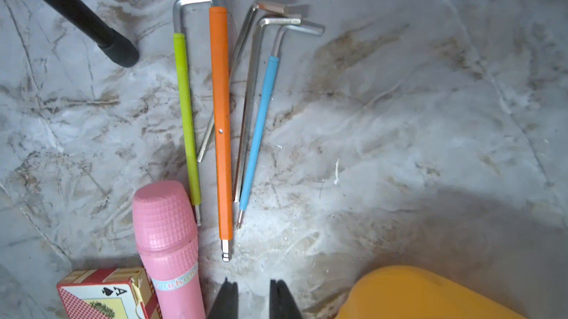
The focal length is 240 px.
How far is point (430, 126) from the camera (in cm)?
15.6
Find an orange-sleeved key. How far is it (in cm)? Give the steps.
Position in the image: (217, 11)
Endpoints: (217, 6), (227, 261)
Size in the image = sqrt((227 - 217)**2 + (261 - 6)**2) = 255 px
Actual size ~ 17.5 cm
Distance = focal length * actual size / size in the image = 240 * 17.5 / 255 = 16.5 cm
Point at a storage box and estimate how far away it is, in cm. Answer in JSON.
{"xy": [109, 298], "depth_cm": 22.3}
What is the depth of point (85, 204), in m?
0.231
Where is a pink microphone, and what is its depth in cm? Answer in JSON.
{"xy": [162, 209], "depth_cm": 16.6}
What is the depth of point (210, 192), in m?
0.201
